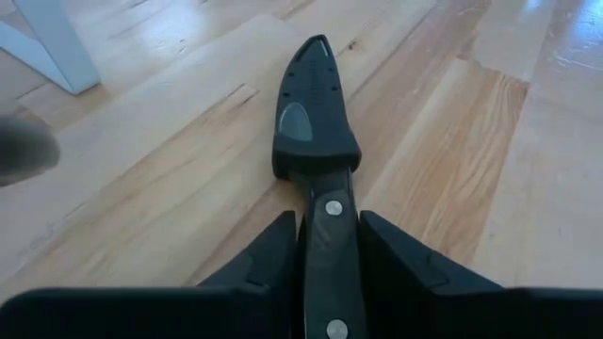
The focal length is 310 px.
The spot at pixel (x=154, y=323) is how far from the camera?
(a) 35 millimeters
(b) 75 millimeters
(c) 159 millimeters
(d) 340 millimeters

a

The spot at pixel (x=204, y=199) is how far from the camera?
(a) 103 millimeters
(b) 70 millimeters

a

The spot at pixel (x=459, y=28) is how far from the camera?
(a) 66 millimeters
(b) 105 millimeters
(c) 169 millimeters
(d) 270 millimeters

c

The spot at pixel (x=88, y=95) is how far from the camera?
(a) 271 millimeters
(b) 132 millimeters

b

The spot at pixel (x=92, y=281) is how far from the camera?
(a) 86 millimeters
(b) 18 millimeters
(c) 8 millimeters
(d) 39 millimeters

a

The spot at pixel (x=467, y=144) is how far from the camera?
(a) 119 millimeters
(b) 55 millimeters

a

